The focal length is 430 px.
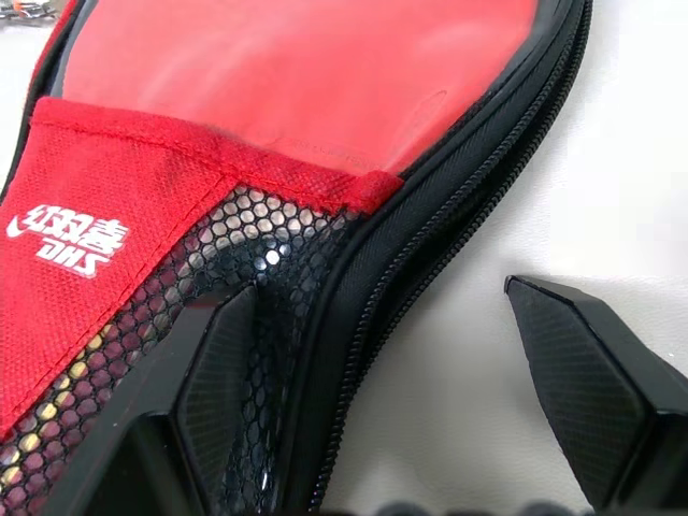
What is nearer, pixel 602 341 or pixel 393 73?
pixel 602 341

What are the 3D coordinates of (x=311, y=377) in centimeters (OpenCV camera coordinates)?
(-0.6, 2.4, 8.8)

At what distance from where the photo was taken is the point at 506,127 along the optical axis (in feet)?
0.35

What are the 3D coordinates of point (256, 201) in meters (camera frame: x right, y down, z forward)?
(-0.020, -0.015, 0.104)

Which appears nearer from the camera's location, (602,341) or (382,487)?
(602,341)

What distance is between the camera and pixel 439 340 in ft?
0.35

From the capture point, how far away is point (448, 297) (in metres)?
0.11

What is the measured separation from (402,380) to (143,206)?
78 millimetres

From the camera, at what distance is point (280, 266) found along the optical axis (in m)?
0.10

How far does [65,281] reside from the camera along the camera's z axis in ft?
0.34

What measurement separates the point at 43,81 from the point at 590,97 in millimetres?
181

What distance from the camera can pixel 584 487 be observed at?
7.3 cm

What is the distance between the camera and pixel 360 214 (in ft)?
0.32

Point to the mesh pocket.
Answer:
(158, 292)

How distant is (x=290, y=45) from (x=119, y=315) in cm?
8.6

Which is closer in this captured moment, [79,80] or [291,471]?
[291,471]

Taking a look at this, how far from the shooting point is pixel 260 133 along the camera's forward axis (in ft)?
0.36

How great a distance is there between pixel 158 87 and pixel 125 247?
5.2 cm
